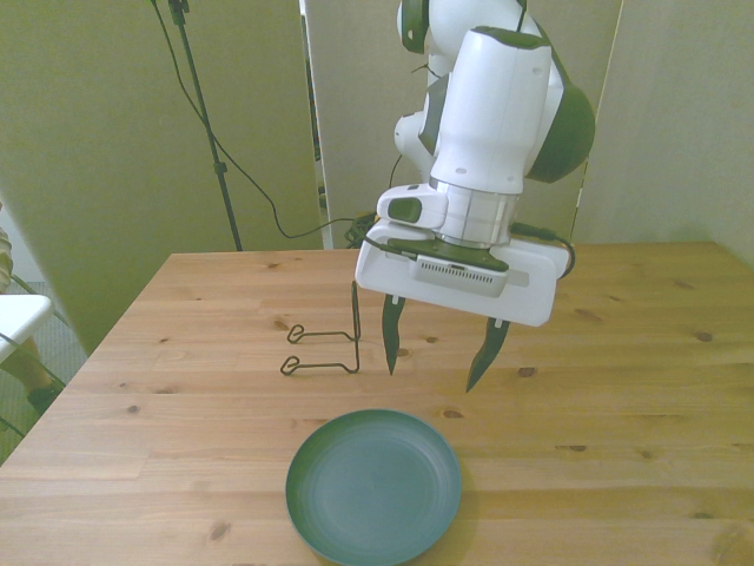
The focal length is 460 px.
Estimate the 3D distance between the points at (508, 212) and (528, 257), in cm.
5.0
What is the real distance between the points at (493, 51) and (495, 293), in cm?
21.2
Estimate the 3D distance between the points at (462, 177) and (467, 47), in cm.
10.4
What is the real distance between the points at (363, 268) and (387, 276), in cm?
2.5
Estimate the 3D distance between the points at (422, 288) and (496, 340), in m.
0.095
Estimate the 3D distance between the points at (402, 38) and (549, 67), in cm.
47.3
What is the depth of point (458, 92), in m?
0.381
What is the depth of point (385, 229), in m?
0.439
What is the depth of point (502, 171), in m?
0.390
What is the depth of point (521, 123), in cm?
37.3
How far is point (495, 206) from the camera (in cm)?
39.8
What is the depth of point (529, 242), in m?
0.438
